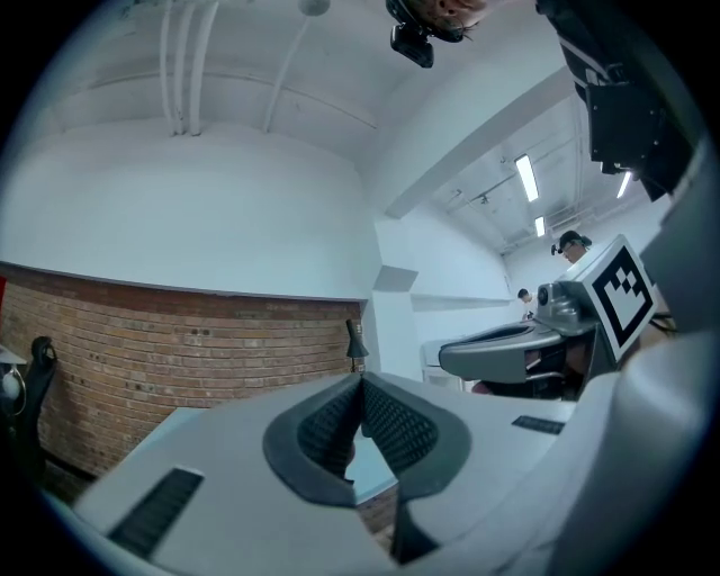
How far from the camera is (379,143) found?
4.958 feet

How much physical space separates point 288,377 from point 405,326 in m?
0.931

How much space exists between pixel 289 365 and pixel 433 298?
158.3 centimetres

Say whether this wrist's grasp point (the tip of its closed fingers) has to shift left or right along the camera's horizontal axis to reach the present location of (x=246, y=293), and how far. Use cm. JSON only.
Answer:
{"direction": "left", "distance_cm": 64.3}

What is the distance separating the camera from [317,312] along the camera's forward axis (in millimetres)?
1192

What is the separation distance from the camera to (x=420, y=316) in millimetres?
1804

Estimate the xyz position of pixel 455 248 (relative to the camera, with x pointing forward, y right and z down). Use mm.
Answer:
(2544, 1579, -609)

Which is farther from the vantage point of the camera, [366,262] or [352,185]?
[352,185]

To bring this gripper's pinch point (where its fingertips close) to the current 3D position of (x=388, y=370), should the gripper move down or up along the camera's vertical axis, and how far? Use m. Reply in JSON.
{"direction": "down", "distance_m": 0.552}

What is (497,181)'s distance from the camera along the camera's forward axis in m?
2.179

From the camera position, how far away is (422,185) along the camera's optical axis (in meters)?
1.162

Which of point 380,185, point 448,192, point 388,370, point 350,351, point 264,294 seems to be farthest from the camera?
point 448,192

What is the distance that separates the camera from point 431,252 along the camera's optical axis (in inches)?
80.27

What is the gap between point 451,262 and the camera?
2280 mm

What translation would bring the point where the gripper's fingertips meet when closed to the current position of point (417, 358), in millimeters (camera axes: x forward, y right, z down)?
(1174, 474, 547)

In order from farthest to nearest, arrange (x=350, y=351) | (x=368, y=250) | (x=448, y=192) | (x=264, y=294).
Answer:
1. (x=448, y=192)
2. (x=368, y=250)
3. (x=350, y=351)
4. (x=264, y=294)

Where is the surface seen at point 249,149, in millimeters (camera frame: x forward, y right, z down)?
(1117, -982, -1220)

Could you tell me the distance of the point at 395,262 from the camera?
4.119 ft

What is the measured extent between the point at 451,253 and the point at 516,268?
14.281 feet

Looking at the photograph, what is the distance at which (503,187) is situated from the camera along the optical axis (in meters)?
2.413

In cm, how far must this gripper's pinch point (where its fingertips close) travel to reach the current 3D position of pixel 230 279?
102.4

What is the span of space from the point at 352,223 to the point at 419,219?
117.2 centimetres

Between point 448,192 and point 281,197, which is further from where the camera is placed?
point 448,192

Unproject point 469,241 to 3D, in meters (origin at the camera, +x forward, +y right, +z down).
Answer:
(3.146, 2.325, -0.921)

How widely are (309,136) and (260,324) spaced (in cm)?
194.5

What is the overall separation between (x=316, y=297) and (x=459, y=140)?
1.406 m

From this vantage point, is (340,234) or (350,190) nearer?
(340,234)
